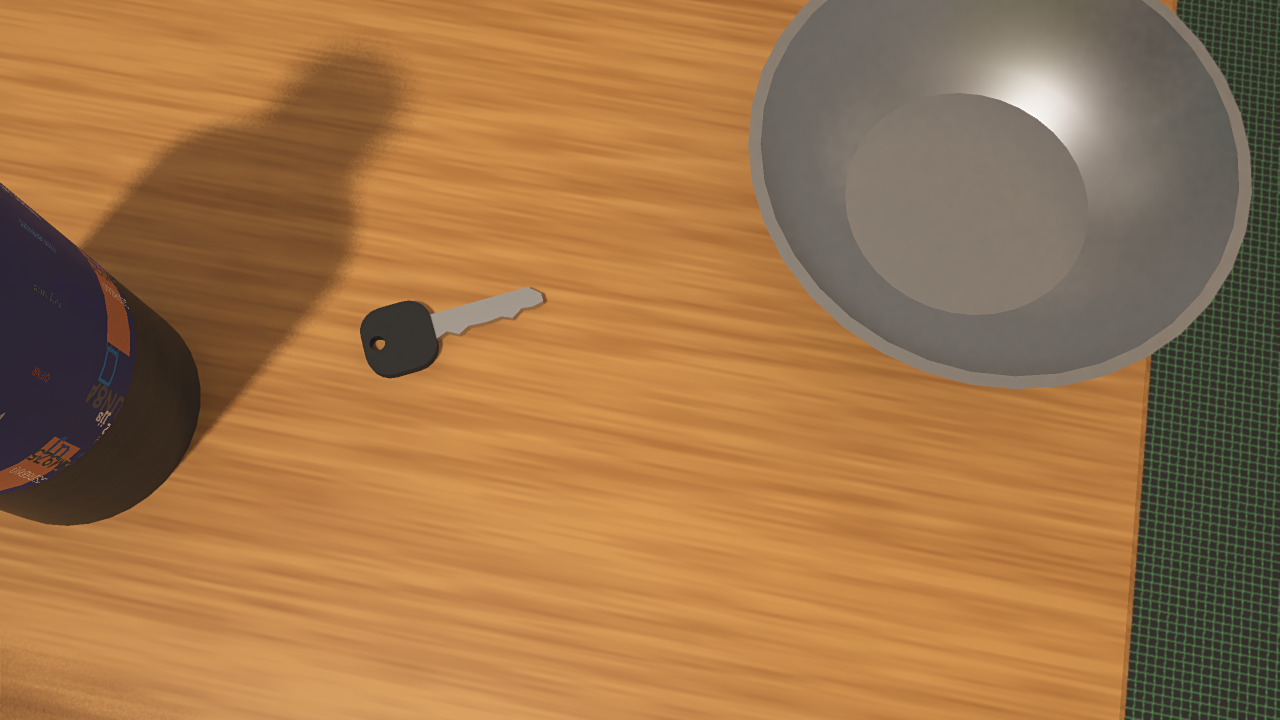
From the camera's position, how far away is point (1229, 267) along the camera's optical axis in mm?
273

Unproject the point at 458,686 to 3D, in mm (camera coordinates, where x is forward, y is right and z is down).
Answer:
(279, -43, 78)

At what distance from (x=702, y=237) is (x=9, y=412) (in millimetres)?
169

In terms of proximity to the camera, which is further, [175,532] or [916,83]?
[916,83]

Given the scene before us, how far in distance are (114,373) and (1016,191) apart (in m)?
0.226

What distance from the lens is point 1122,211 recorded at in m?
0.304

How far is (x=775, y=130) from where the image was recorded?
11.54 inches

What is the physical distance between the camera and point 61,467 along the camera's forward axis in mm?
253

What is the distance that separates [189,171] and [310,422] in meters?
0.080

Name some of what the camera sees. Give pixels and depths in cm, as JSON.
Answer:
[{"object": "key", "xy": [425, 330], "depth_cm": 30.2}]

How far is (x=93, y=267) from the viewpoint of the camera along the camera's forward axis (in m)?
0.254

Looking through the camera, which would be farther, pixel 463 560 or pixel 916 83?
pixel 916 83

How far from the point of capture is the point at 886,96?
317 mm

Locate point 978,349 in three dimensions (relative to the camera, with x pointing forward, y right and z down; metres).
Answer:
(0.288, 0.083, -0.003)

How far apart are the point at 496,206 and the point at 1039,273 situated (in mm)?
144

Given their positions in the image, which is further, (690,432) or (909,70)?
(909,70)

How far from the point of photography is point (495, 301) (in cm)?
30.5

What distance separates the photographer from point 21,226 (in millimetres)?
219
